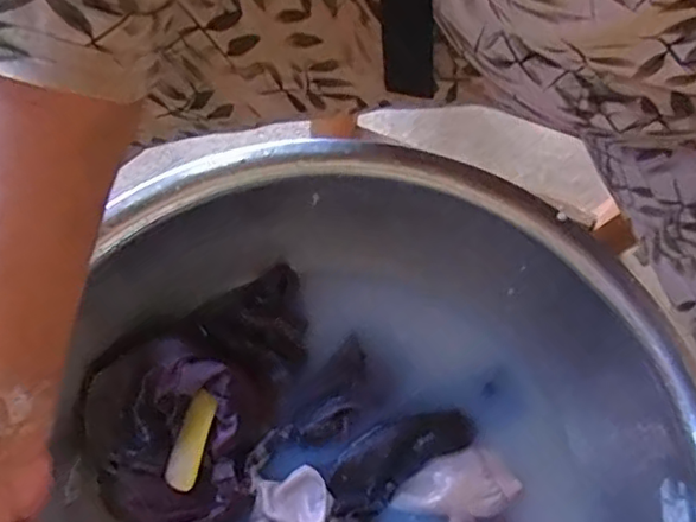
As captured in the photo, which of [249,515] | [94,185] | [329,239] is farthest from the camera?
[329,239]

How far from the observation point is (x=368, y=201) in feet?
2.411

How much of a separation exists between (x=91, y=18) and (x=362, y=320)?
49.8 centimetres

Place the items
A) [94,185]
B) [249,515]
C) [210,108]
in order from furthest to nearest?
[249,515] → [210,108] → [94,185]

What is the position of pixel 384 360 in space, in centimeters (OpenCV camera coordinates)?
(3.9, 10.5, 73.8)

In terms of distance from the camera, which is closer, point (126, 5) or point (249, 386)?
point (126, 5)

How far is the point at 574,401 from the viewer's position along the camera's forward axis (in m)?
0.683

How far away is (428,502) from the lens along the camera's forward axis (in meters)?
0.685

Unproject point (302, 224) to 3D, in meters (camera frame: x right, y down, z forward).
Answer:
(-0.048, -0.039, 0.745)

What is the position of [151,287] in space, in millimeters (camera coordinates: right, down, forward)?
(-199, 27, 704)

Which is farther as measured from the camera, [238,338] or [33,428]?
[238,338]

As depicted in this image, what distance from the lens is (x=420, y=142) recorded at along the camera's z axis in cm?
84.4

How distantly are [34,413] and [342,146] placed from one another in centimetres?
39.9

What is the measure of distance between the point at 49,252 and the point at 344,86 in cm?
21.7

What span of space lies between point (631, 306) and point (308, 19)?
1.229 ft

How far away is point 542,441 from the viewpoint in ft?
2.298

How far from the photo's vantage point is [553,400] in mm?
697

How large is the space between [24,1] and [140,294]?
448mm

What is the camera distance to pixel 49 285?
0.988 ft

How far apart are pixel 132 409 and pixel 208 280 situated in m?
0.149

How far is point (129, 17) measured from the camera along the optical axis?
0.305 meters

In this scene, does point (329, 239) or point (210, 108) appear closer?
point (210, 108)

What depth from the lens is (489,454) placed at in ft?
2.332
